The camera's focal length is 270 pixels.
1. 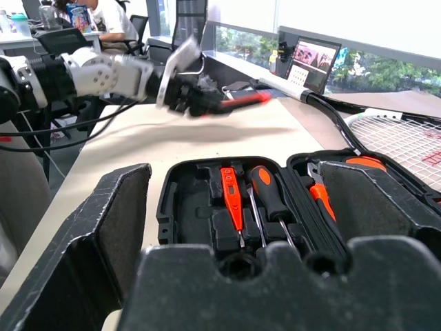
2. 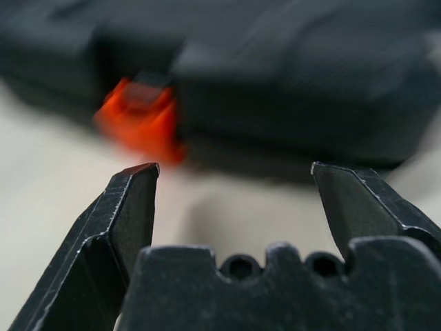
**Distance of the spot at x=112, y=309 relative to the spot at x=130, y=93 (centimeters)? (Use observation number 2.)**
8.0 cm.

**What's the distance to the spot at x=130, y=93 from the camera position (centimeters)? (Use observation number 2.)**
11.1 cm.

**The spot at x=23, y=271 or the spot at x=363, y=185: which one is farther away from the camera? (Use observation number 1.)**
The spot at x=23, y=271.

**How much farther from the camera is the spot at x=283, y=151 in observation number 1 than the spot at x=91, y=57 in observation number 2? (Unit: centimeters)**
30.8 cm.

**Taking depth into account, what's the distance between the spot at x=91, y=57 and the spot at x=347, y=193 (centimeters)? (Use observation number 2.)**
11.0 cm.

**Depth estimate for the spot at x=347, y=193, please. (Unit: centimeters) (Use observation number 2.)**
7.8 cm.

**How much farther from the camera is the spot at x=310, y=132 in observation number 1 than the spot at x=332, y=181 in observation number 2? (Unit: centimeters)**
39.3 cm.

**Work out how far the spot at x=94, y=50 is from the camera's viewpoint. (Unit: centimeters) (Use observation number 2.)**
11.3 cm.

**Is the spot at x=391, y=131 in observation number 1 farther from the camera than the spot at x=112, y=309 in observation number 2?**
Yes.

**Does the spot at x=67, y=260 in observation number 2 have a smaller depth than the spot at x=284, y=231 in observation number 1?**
Yes.

